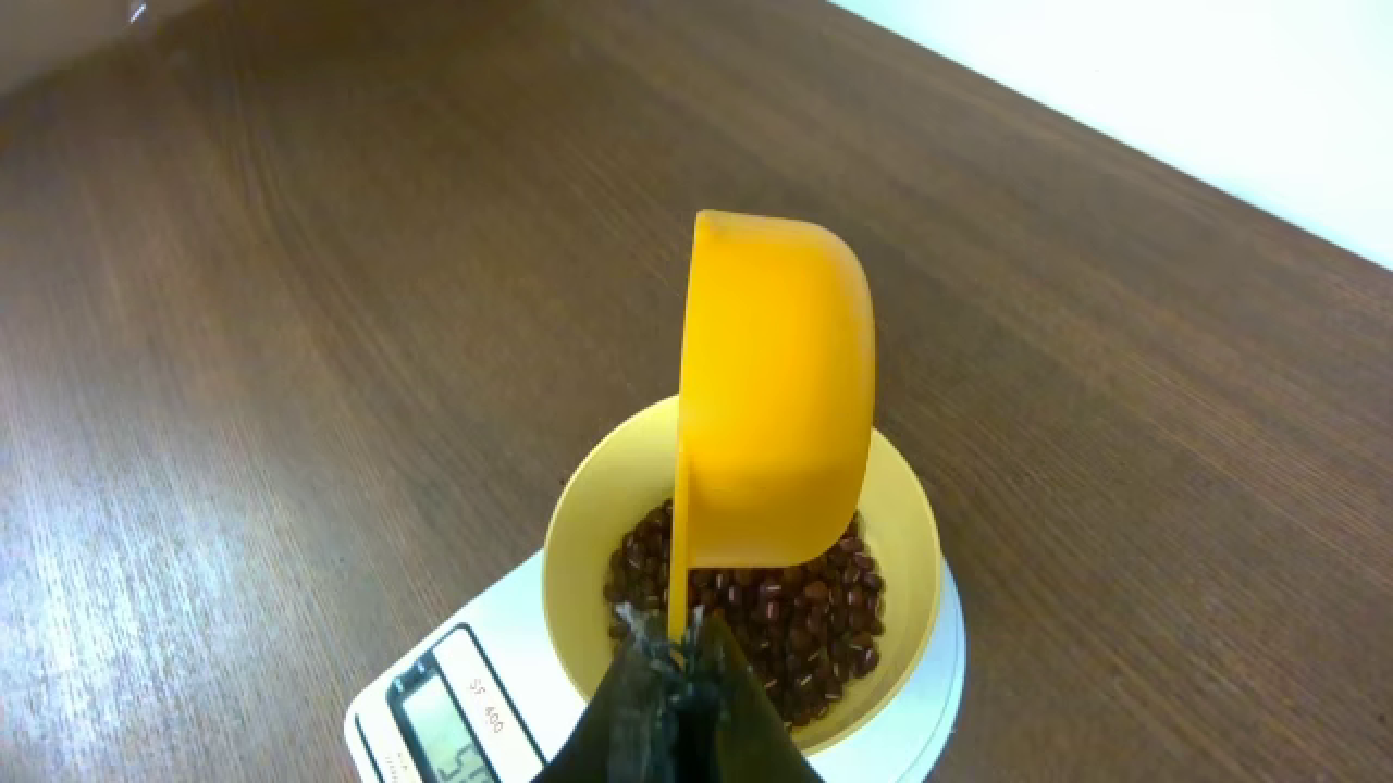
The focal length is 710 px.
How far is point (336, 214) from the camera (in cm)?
47.1
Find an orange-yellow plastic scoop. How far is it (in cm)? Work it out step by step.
Location: (775, 399)
Edge pixels: (767, 567), (786, 220)
Size in the image = √((786 - 767)² + (567 - 220)²) = 348 px
Real size ≈ 5.4 cm
Distance = focal length × real size / size in the image = 710 × 5.4 / 348 = 11.0 cm
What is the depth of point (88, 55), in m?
0.666
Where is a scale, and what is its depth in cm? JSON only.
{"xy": [466, 714], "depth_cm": 26.0}
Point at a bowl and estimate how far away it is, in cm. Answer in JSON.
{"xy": [621, 479], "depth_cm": 24.8}
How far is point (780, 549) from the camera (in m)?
0.108
